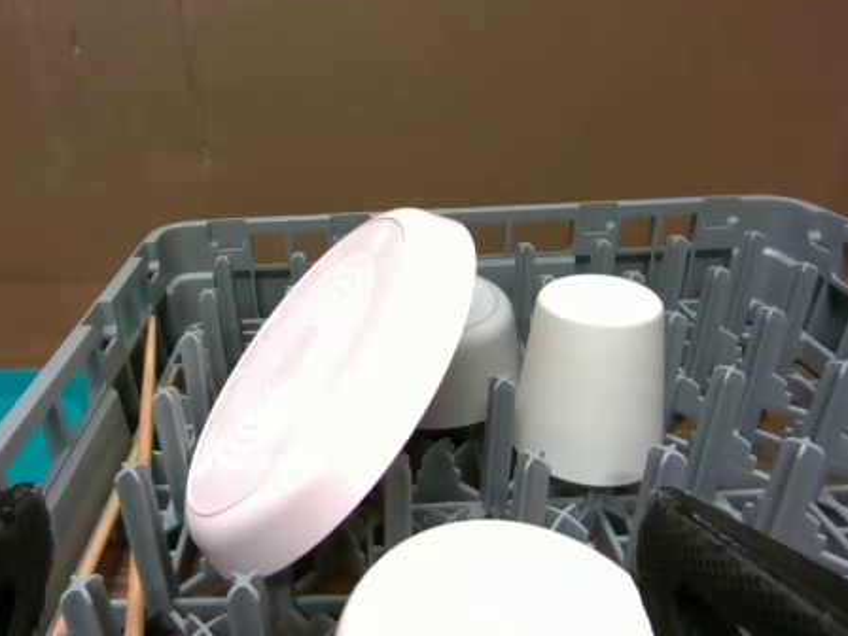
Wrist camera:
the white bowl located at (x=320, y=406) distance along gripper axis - 0.111 m.
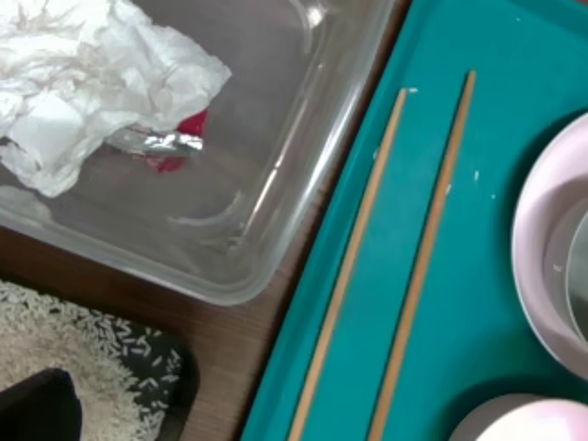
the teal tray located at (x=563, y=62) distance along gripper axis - 0.317 m.
